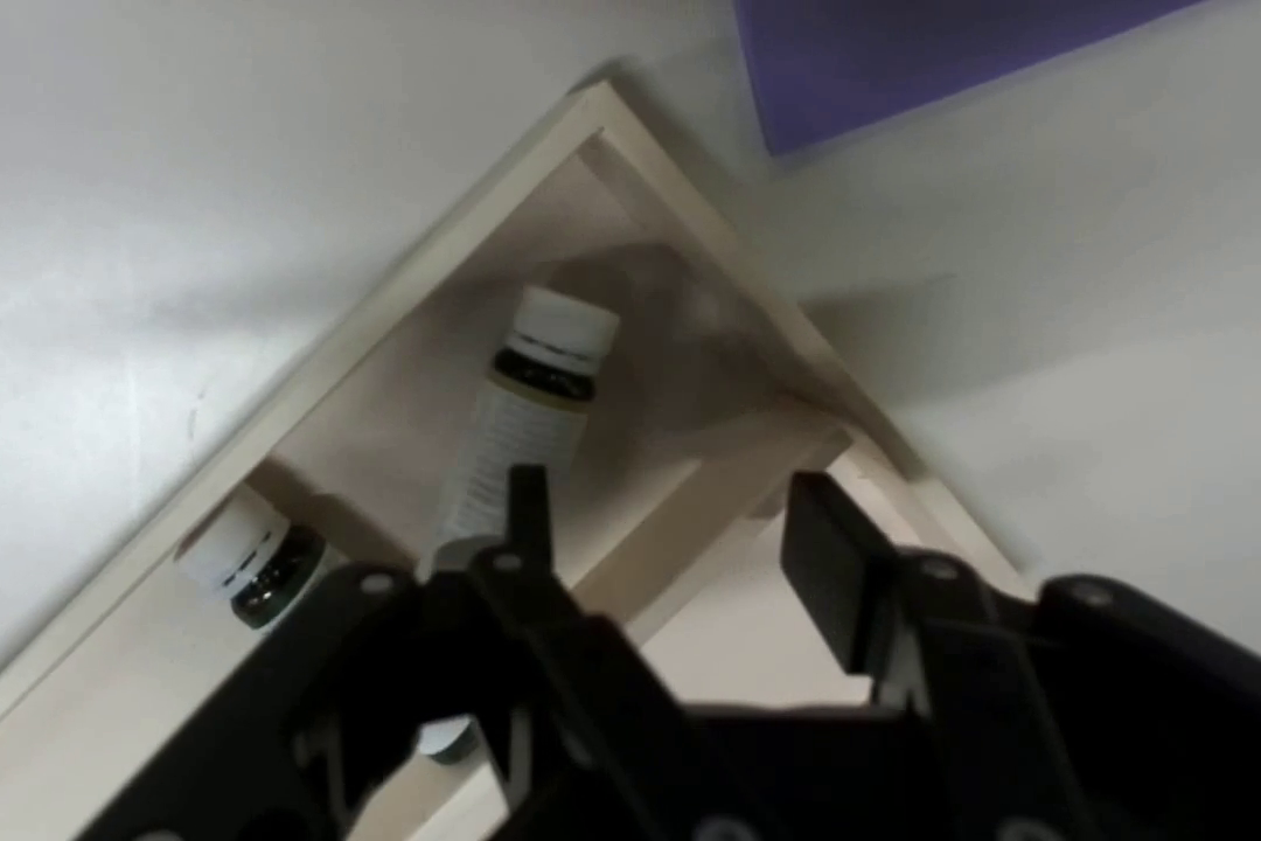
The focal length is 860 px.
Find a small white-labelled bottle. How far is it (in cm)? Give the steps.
Pixel: (537, 395)
Edges: (471, 428), (569, 465)
Size in the image = sqrt((569 - 471)^2 + (465 - 428)^2) = 105 px
Actual size: about 2.2 cm
Depth = focal length * actual size / size in the image = 860 * 2.2 / 105 = 18.0 cm
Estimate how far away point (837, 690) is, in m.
0.239
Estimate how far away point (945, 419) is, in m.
0.222
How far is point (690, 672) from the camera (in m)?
0.229
